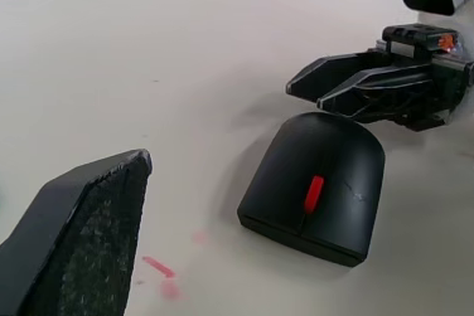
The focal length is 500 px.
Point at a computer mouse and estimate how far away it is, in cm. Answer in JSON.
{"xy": [312, 195], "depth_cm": 21.3}
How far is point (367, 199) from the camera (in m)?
0.229
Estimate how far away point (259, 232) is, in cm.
21.8
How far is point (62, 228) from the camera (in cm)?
6.5
